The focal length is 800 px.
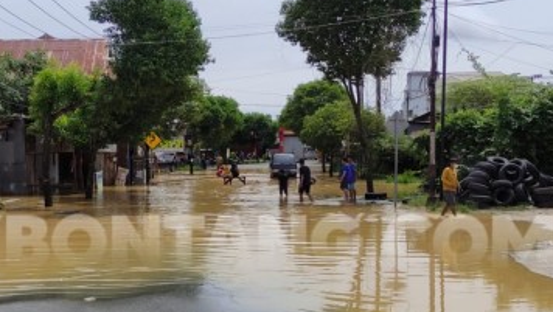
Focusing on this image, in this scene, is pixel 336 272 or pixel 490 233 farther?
pixel 490 233

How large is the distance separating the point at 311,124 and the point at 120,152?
46.4ft

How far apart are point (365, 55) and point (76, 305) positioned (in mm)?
23563

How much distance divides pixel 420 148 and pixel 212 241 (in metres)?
25.5

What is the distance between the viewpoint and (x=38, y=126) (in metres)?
30.4

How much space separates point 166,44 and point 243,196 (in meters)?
7.41

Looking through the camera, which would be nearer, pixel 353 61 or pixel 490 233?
pixel 490 233

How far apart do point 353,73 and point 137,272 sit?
21680 mm

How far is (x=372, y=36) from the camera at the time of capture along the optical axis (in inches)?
1207

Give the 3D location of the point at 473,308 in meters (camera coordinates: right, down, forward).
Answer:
(2.19, 1.72, 9.15)

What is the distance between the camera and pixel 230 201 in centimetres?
2984

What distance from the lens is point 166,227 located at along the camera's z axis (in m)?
18.6

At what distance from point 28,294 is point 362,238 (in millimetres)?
8523

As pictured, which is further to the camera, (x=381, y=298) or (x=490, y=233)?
(x=490, y=233)

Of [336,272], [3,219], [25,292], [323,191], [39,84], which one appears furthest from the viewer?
[323,191]

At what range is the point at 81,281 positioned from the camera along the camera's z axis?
10406 millimetres

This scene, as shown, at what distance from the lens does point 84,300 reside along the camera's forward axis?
9.01 metres

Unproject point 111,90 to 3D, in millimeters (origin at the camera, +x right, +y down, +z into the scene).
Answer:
(-6265, -2477, 29900)

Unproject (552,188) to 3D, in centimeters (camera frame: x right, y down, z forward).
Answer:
(784, 95, 2369)

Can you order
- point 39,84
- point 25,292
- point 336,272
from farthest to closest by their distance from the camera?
point 39,84 > point 336,272 > point 25,292

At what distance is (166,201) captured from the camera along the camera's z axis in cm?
2974

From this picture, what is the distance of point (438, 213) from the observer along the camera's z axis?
2273cm

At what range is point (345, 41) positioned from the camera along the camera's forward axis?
31.1 meters
